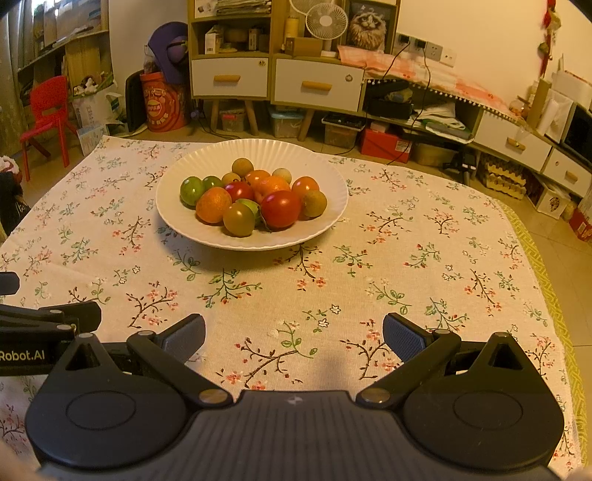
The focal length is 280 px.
Would the fan at pixel [328, 22] be more than 66 inches from the camera in this shot? no
What's the z-distance of the floral tablecloth at pixel [407, 259] from the camera (inches)? Leave out the unit. 10.8
The table stand white-drawered cabinets at pixel [273, 80] — depth (inches)? Leave out the unit. 38.7
